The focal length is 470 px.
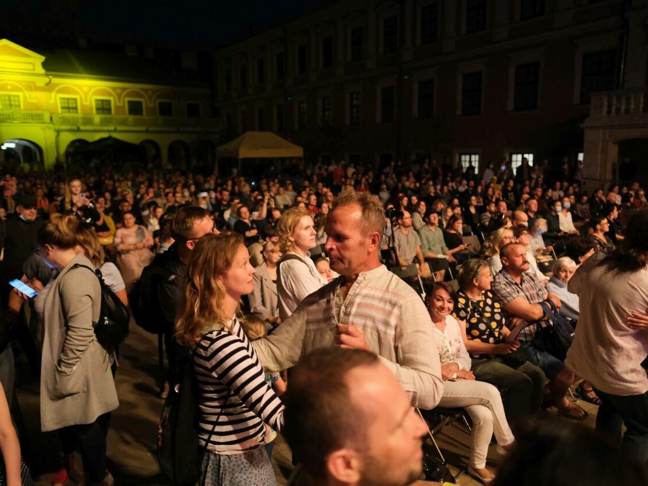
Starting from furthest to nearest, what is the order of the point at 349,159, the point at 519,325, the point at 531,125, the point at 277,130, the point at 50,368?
1. the point at 277,130
2. the point at 349,159
3. the point at 531,125
4. the point at 519,325
5. the point at 50,368

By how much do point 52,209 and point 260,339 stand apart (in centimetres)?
868

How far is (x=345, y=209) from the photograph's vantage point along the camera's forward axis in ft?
6.43

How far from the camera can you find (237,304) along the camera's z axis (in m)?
2.18

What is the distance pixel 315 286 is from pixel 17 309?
255 centimetres

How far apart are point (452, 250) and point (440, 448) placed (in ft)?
17.2

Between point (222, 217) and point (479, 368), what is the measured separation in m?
7.61

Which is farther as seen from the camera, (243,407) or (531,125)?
(531,125)

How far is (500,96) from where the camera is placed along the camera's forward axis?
66.3 feet

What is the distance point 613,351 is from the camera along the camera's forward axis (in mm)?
2790

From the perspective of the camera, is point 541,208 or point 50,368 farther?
point 541,208

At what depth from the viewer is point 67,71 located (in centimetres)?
3729

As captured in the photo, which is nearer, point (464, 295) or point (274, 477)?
point (274, 477)

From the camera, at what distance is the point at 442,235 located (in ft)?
28.2

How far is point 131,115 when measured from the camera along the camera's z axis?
3988 cm

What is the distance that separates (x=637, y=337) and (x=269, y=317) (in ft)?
10.3

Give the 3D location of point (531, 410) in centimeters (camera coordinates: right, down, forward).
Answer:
(174, 141, 396)

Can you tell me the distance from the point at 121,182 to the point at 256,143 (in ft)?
16.9

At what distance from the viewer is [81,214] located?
21.5 ft

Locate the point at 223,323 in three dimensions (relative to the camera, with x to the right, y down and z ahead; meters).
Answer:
(-0.43, 0.34, 2.00)

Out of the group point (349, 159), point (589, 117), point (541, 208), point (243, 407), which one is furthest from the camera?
point (349, 159)

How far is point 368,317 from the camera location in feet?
6.05

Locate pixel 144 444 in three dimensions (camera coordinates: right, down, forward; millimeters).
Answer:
(-1487, 1670, 3883)
